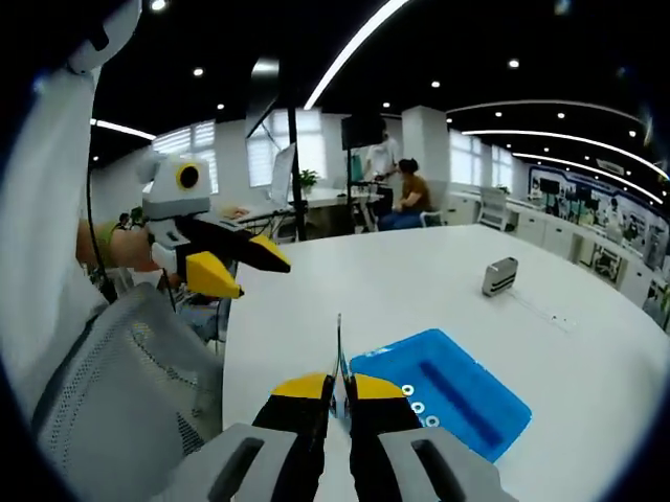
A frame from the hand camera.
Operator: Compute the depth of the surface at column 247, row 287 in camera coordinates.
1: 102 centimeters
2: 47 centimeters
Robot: 2
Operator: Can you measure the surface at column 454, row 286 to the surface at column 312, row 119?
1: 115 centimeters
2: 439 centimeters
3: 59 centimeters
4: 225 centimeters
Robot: 2
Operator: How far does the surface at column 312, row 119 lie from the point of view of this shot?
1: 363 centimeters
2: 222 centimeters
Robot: 1
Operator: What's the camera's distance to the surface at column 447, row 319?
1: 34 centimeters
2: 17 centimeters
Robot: 1
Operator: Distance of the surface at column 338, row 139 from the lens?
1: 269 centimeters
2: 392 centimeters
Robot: 2
